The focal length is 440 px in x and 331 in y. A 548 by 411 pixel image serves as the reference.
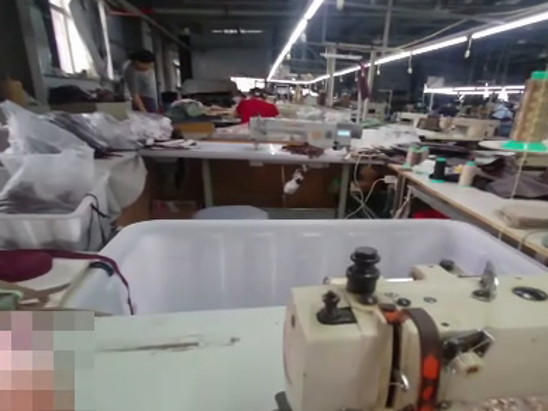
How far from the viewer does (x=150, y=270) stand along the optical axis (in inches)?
47.32

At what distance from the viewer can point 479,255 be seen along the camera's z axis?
1.084m

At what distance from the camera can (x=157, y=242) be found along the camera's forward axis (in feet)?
3.920

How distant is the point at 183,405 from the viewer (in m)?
0.408

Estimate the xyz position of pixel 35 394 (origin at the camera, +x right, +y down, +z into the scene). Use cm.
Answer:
(-17.5, 18.8, 34.8)

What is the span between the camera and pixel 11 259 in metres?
0.847

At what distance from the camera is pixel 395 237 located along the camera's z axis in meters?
1.292

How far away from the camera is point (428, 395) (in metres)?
0.180

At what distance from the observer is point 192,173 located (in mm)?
2789

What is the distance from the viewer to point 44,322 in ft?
1.166
